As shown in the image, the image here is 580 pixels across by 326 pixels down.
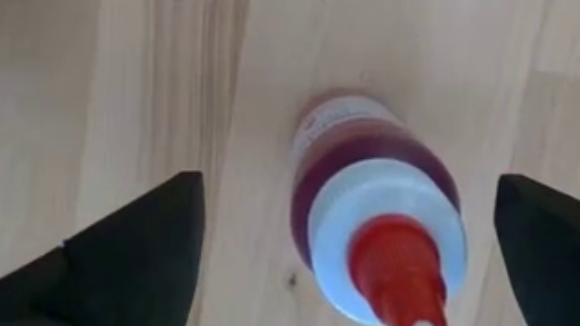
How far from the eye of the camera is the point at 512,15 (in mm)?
183

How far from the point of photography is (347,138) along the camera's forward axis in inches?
4.74

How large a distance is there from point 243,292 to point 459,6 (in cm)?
11.9

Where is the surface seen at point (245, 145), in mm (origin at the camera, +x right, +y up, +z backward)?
(-14, 6, -194)

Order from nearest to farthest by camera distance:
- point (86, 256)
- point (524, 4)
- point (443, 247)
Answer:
point (86, 256)
point (443, 247)
point (524, 4)

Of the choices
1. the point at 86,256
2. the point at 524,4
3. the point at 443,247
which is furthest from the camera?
the point at 524,4

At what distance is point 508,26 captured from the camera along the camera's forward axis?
7.24 inches

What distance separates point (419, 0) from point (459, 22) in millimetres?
15

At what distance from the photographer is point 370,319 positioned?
4.01 inches

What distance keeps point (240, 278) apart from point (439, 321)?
133mm

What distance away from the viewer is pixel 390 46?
0.610ft

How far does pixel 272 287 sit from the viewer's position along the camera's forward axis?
0.205 metres

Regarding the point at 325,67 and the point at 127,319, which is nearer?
the point at 127,319

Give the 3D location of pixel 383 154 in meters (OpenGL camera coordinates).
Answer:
(0.017, 0.002, -0.109)

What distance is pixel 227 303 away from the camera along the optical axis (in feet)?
0.679

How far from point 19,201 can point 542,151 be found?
17.5cm

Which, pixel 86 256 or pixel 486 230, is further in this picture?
pixel 486 230

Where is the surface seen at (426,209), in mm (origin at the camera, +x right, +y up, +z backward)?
(23, -8, -100)

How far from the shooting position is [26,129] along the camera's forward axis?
0.637 ft

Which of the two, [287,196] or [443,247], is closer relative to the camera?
[443,247]

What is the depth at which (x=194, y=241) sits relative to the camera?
0.100 metres

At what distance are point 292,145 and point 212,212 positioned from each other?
0.115 feet

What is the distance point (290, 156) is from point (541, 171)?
83 mm
